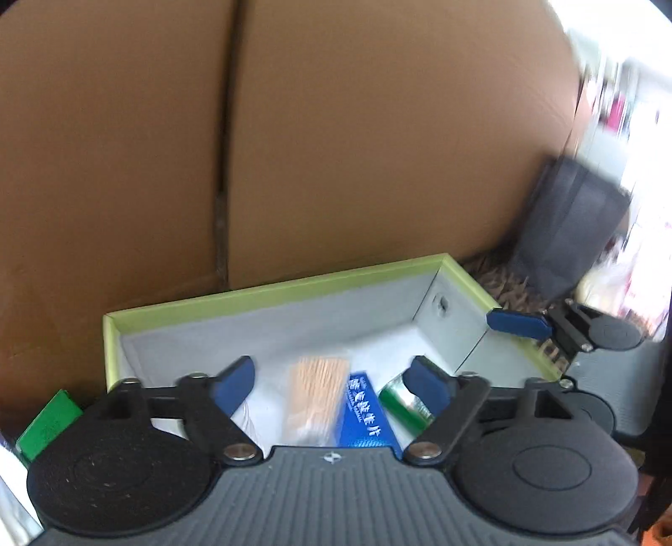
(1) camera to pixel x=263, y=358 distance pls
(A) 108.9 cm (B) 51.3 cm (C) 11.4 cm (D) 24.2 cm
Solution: (D) 24.2 cm
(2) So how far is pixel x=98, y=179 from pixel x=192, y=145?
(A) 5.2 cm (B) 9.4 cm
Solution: (A) 5.2 cm
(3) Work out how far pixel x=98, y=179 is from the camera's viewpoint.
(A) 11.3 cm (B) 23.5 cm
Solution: (A) 11.3 cm
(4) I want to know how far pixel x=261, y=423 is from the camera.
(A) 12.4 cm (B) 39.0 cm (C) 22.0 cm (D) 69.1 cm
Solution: (C) 22.0 cm
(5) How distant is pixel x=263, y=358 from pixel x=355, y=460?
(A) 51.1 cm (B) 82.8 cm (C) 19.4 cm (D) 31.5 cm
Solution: (C) 19.4 cm
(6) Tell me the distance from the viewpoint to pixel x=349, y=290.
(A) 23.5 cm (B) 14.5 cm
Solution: (A) 23.5 cm
